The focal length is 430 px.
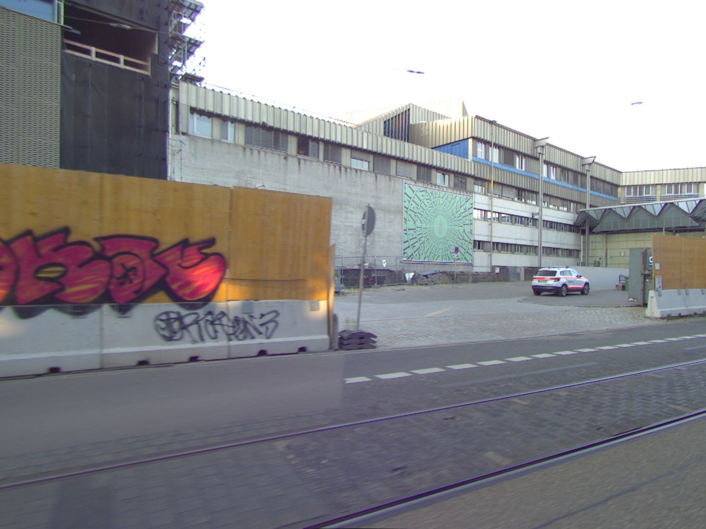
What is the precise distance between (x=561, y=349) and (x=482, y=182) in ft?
123

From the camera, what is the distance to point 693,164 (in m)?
60.4

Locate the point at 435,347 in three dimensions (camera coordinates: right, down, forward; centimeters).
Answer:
(172, 167, 900)

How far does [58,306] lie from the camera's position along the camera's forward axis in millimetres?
6769

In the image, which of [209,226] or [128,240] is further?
[209,226]

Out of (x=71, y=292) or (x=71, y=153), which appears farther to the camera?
(x=71, y=153)

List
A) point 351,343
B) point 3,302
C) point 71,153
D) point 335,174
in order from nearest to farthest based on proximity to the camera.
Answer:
point 3,302 < point 351,343 < point 71,153 < point 335,174

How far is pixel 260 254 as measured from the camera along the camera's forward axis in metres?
8.22

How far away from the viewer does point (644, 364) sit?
7128mm

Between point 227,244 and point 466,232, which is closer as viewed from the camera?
point 227,244

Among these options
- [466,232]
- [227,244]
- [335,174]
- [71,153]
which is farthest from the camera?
[466,232]

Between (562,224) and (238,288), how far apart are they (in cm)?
5493

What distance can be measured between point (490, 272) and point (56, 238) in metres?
37.4

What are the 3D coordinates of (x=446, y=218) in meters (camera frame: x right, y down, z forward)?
(8.59, -4.03, 39.79)

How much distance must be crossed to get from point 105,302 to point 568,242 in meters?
57.3

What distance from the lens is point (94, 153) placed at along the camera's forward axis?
74.0 ft

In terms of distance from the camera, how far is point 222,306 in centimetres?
795

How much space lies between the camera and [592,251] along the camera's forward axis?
55188 millimetres

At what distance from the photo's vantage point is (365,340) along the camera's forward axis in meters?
9.23

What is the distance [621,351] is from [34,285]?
10287 millimetres

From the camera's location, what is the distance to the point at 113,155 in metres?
23.0

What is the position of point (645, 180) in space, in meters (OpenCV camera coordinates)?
(42.55, -11.71, 62.72)

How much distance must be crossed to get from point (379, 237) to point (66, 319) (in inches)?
1139
